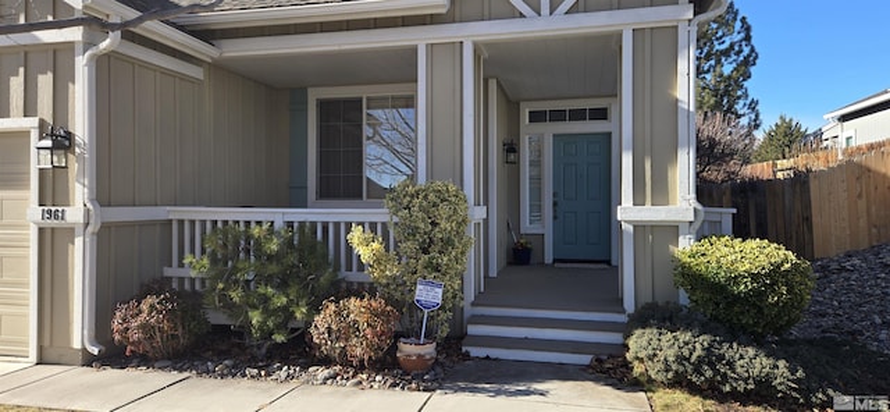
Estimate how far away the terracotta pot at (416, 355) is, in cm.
452.0
